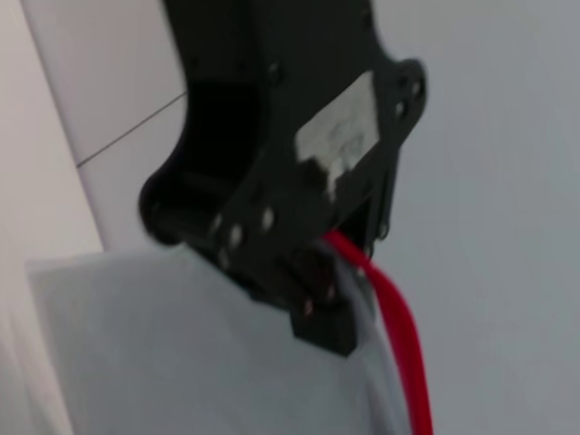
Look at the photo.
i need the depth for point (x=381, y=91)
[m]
0.161

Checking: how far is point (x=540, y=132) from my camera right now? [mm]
395

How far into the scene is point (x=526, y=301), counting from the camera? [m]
0.370

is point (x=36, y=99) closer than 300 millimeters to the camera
no

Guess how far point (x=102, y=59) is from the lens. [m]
0.567

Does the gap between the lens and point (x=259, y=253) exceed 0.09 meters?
yes

